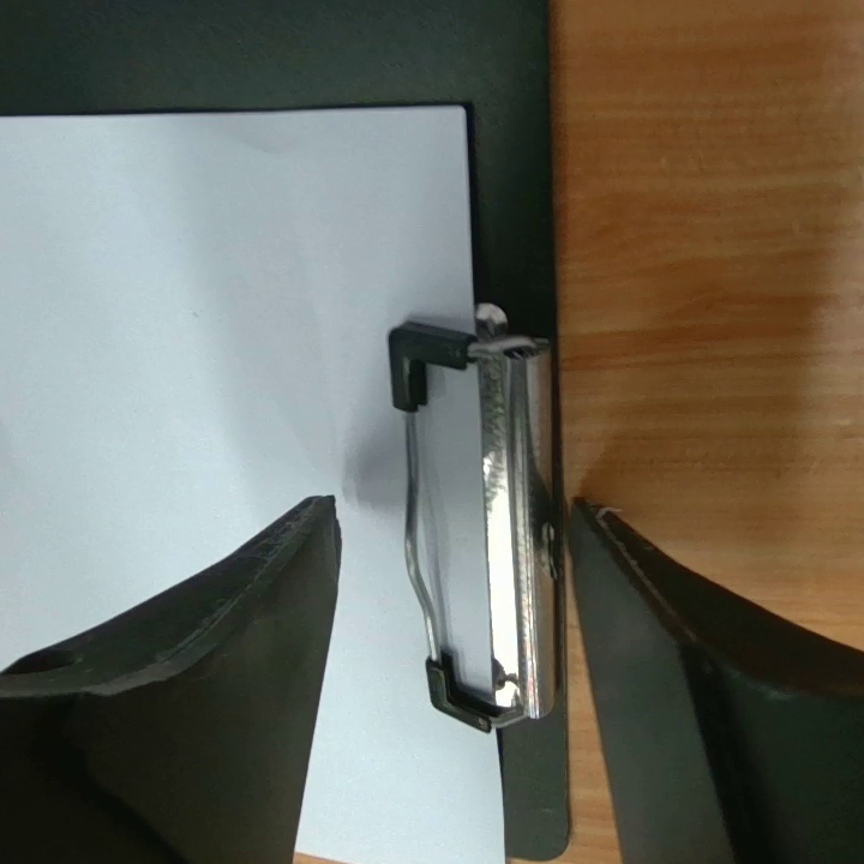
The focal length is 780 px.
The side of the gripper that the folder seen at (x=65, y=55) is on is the left.
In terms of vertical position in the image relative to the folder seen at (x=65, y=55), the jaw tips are further down.
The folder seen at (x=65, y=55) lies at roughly 13.3 centimeters from the camera.
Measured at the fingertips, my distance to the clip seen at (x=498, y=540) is 0.9 centimeters.
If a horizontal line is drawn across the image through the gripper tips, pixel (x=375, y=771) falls below it.
